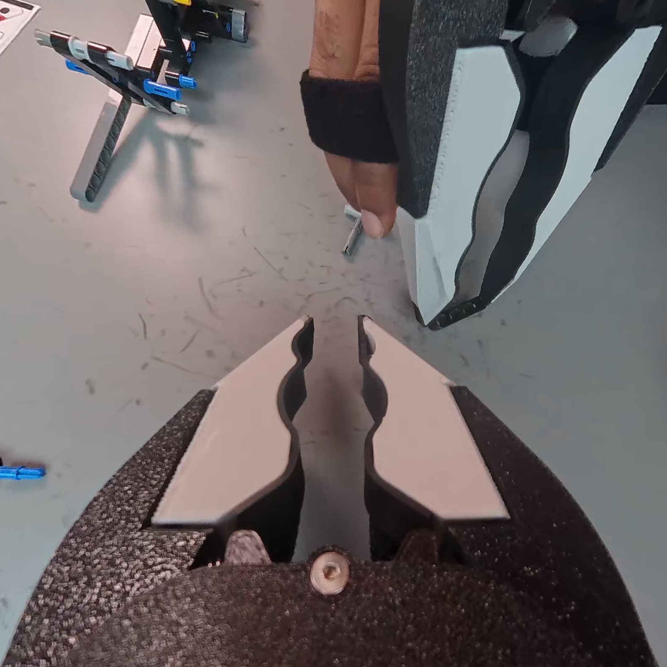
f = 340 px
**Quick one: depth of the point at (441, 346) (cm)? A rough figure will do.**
17 cm

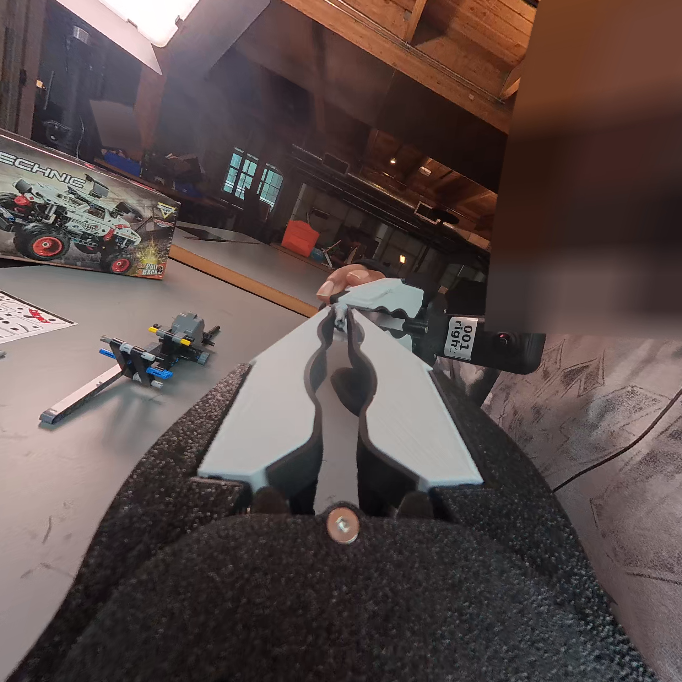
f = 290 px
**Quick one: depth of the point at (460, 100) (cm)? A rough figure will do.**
330 cm

